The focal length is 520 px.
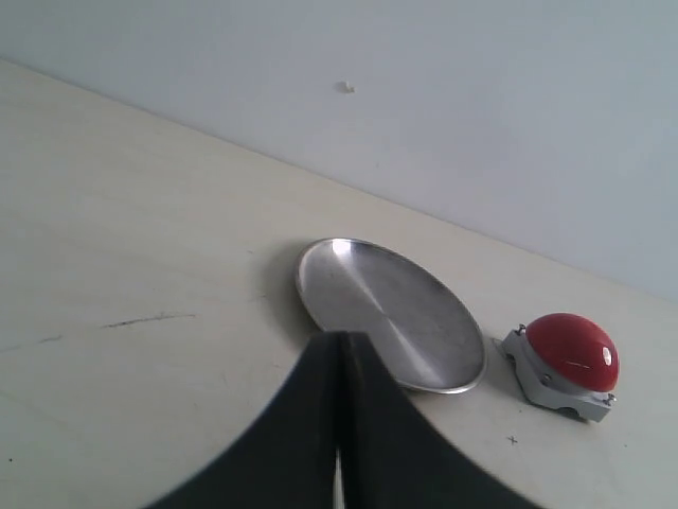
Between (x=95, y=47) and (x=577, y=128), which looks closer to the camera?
(x=95, y=47)

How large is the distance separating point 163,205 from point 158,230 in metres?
0.04

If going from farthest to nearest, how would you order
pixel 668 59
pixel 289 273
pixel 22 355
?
pixel 668 59 > pixel 289 273 > pixel 22 355

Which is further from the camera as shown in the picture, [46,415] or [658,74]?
[658,74]

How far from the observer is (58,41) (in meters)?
0.58

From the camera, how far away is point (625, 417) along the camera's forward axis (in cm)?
54.0

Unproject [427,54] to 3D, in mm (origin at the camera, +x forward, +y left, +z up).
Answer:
(630, -108, 212)

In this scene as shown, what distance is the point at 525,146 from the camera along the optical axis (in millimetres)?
716

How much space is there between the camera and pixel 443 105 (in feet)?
2.20

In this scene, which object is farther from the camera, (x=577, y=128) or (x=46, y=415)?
(x=577, y=128)

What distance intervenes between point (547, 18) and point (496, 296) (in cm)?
33.4

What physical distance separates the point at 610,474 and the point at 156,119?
23.46 inches

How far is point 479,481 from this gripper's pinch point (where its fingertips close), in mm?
58

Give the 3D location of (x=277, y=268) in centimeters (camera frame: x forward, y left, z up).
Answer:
(48.5, 5.6, -3.5)

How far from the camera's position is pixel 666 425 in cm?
56.2

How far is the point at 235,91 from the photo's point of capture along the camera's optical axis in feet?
2.08

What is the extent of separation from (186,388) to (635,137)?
67.7cm

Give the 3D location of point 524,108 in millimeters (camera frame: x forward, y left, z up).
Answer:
(683, -244, 159)

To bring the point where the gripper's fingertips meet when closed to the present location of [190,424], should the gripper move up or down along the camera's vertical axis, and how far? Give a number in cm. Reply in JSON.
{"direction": "down", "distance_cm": 8.4}

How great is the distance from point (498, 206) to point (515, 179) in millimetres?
47

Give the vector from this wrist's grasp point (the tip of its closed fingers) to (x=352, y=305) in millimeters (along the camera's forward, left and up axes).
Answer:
(362, -12, -37)

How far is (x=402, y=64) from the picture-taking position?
633 millimetres

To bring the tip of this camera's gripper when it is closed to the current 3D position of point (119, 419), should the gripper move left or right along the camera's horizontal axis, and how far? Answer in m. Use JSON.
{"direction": "left", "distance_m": 0.125}

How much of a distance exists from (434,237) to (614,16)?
0.34m

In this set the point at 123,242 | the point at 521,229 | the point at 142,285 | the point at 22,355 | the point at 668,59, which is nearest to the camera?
the point at 22,355

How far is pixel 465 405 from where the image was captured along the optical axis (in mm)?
443

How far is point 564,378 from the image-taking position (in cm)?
47.5
